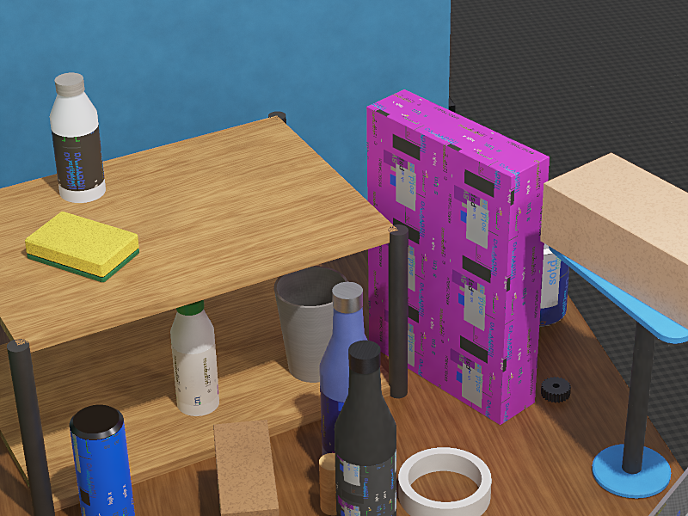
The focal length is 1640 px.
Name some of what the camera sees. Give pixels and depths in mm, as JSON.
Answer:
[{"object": "sponge", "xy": [82, 246], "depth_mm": 1662}, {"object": "box", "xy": [245, 469], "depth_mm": 1591}]

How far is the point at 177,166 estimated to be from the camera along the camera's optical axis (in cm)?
184.2

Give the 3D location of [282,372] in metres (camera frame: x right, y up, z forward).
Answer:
(-0.070, -0.130, 1.855)

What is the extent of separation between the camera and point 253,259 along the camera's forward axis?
66.15 inches

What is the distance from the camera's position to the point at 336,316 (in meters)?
1.611

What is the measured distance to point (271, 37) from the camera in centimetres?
229.3

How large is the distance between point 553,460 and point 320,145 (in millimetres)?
811

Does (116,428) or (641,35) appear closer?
(116,428)

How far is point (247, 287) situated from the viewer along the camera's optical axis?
6.560 feet

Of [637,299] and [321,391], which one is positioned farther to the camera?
[321,391]

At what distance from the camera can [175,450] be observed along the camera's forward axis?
1.745m

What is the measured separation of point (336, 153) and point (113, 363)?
66.2 cm

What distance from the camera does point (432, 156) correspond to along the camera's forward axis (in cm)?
169.5

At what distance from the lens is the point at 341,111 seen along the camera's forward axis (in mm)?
2386

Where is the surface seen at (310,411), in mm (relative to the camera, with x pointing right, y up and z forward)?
(-36, -168, 1796)

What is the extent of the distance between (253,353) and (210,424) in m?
0.135

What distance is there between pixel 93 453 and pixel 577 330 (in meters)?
0.632

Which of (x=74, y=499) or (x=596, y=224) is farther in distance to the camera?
(x=74, y=499)
